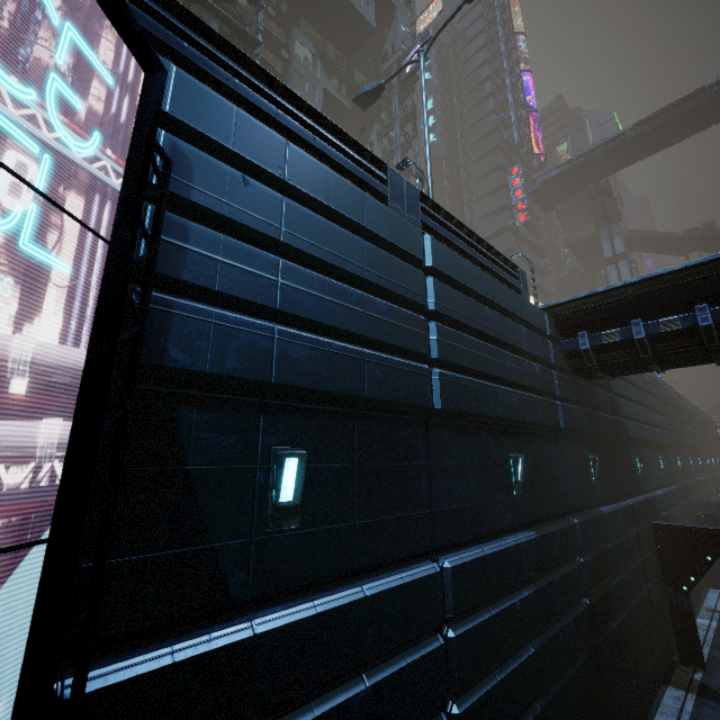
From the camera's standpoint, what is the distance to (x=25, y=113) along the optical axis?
3.08m

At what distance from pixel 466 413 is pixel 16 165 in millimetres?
6815

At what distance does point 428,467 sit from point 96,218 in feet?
18.4

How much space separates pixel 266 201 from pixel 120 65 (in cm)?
185

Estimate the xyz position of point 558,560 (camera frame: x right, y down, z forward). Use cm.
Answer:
(460, 465, 834)

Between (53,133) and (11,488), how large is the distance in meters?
3.02

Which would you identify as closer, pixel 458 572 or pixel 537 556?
pixel 458 572

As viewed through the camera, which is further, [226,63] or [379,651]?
[226,63]

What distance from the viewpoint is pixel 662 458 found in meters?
19.8

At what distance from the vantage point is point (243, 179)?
446 cm

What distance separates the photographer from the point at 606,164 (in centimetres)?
4284

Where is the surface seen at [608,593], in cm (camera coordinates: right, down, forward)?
(692, 651, 1005)

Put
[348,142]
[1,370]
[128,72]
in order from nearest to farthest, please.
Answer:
[1,370] → [128,72] → [348,142]

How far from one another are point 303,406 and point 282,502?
45.8 inches

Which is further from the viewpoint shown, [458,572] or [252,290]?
[458,572]

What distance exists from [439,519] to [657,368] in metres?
9.08

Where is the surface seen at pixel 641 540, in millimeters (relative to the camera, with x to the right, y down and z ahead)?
(10495, 6724, 13406)

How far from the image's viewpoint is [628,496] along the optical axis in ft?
48.8

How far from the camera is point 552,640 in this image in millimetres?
7438

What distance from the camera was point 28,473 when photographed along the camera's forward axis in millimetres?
2811

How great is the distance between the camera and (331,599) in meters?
4.22

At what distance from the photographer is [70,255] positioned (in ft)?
10.3

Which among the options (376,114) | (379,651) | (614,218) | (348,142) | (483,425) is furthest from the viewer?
(614,218)
